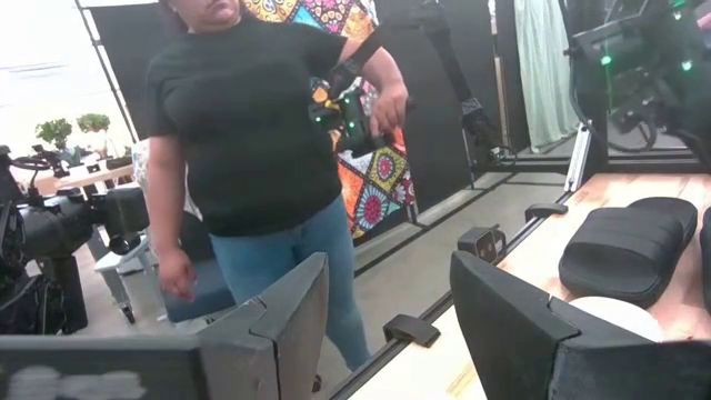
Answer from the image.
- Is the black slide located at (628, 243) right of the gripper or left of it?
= right
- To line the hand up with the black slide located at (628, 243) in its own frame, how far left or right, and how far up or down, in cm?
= right: 26.6, down: 11.3
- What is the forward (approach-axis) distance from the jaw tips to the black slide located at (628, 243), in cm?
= 23.1
